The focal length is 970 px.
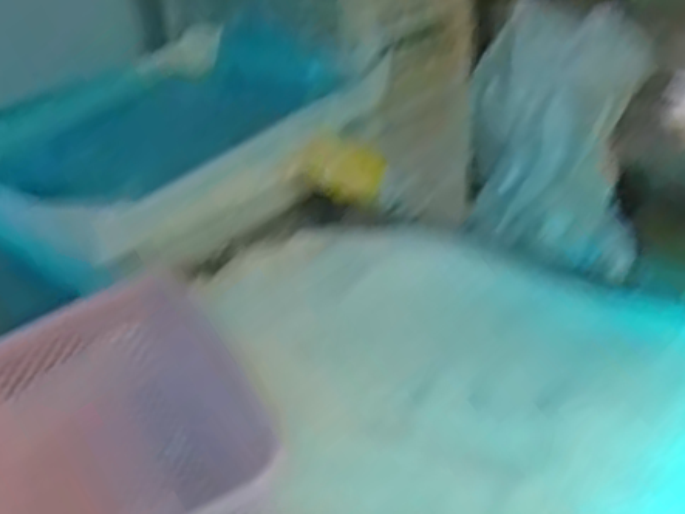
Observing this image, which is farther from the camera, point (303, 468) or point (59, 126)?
point (59, 126)

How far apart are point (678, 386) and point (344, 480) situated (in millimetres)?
368

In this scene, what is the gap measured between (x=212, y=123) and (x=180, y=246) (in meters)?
0.229

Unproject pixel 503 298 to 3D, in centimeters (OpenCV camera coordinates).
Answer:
(15.9, 4.1, 102.0)

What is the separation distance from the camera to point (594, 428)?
2.944 ft

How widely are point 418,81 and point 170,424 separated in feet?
3.403

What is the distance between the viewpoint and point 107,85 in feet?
3.540

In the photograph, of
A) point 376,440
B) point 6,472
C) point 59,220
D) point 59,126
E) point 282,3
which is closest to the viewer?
point 6,472

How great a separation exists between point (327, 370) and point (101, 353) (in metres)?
0.198

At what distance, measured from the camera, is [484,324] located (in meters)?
0.981

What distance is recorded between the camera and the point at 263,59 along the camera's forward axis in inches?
49.96

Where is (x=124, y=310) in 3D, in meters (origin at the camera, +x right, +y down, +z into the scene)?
(-0.176, 0.043, 0.771)

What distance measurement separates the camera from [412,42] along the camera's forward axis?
1.611 meters

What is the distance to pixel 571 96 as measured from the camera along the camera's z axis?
206.4 cm

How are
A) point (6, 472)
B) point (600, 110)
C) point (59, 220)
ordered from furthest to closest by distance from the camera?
point (600, 110)
point (59, 220)
point (6, 472)

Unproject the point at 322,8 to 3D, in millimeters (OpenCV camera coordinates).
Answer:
(-34, -388, 1535)

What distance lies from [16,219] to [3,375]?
8.58 inches

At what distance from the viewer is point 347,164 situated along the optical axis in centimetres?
112.0

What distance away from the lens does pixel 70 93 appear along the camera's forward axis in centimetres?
104.9

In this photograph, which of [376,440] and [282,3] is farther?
[282,3]

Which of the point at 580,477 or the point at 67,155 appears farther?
the point at 67,155

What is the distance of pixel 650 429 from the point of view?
2.971 ft

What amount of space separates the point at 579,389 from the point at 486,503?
198 millimetres
